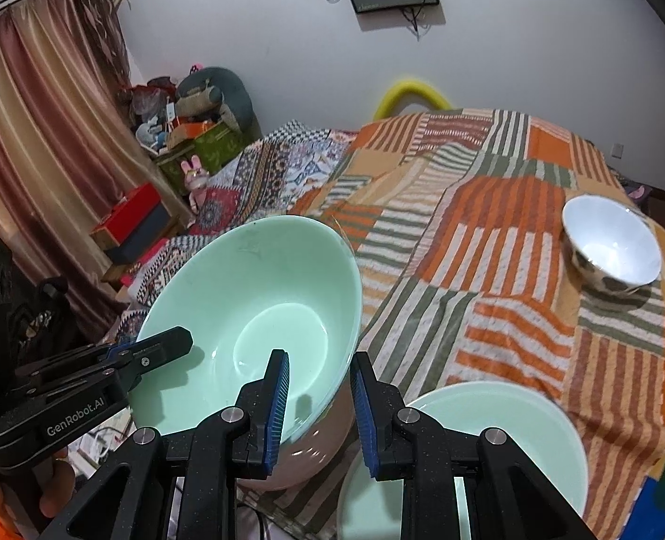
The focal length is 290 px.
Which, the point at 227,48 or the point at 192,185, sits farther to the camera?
the point at 227,48

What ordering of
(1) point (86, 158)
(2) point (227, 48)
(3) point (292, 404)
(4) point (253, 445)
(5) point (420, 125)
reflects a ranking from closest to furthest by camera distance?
(4) point (253, 445), (3) point (292, 404), (5) point (420, 125), (1) point (86, 158), (2) point (227, 48)

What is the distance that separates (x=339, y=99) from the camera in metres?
1.385

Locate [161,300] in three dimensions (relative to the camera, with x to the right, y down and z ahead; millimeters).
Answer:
(-115, 19, 171)

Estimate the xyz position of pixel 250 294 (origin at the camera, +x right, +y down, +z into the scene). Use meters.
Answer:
(-0.055, 0.016, 0.188)

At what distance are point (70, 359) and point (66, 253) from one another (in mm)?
1477

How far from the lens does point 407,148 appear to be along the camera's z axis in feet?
2.182

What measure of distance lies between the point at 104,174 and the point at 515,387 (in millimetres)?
1819

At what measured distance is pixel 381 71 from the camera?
1.206 metres

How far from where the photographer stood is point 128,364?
0.116m

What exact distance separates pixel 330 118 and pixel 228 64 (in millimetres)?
707

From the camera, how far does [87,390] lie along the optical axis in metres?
0.078

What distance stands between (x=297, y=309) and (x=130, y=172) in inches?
67.07

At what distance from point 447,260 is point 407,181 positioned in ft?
0.734

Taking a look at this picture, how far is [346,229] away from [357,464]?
12.31 inches

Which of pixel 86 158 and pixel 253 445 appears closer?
pixel 253 445

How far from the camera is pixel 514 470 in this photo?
0.051 meters

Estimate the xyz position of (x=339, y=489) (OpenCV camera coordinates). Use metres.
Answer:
(0.008, 0.177, 0.188)

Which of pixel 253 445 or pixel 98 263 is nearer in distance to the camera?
pixel 253 445

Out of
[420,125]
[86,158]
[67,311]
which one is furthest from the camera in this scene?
[86,158]

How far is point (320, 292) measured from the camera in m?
0.167

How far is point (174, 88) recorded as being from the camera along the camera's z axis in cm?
139.1

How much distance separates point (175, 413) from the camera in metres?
0.140
